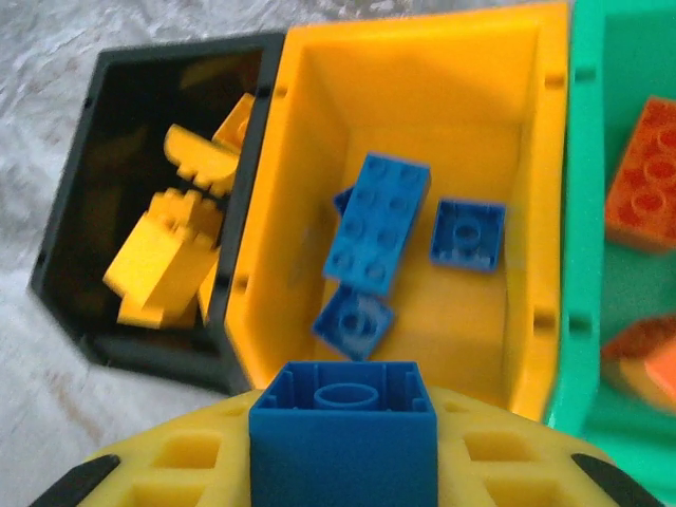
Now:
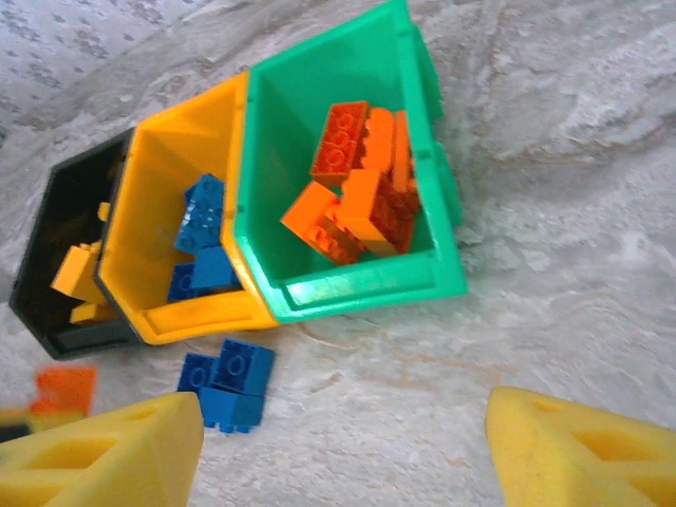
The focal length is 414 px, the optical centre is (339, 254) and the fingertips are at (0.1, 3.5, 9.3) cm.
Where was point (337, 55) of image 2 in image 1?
out of view
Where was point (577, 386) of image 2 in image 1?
out of view
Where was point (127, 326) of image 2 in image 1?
[239, 384]
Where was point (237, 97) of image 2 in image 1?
[543, 55]
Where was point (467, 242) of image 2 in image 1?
out of view
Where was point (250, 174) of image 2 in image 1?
[598, 248]
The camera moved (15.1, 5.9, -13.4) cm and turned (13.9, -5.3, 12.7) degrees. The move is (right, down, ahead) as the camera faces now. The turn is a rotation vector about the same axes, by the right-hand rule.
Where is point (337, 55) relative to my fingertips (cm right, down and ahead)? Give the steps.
Same point in image 1: out of view, so can't triangulate
Depth by eye ~ 28.1 cm
Right of the camera = (x - centre x) * depth / focal length = (337 - 339) * 28.1 / 414 = -0.1 cm
Down from the camera = (y - centre y) * depth / focal length = (55 - 254) * 28.1 / 414 = -13.5 cm
Offset = (right, down, depth) - fingertips = (-0.1, -13.5, 28.1) - (0.1, 3.5, 9.3) = (-0.2, -17.0, 18.8) cm
Between the fingers? no
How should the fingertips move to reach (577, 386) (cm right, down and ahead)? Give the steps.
Same point in image 1: out of view, so can't triangulate
Depth by eye ~ 20.4 cm
Right of the camera ~ 11.9 cm
Down from the camera ~ 6.6 cm
Offset = (right, down, depth) - fingertips = (11.9, 6.6, 20.4) - (0.1, 3.5, 9.3) = (11.8, 3.1, 11.1) cm
Between the fingers? no
